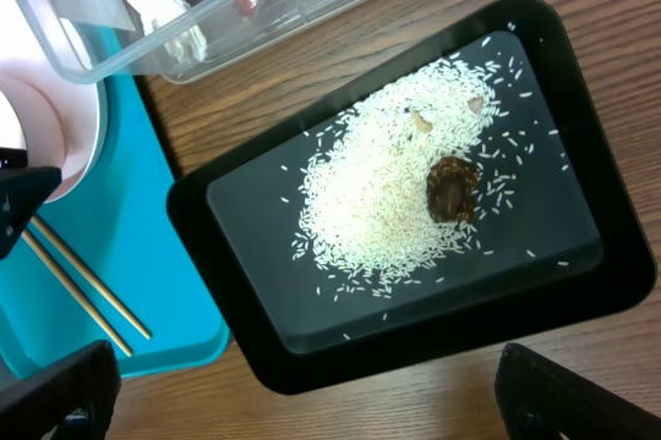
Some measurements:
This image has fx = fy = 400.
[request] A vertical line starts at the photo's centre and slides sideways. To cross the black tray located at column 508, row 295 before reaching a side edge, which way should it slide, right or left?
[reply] right
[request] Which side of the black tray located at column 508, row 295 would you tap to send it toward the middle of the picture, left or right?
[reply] right
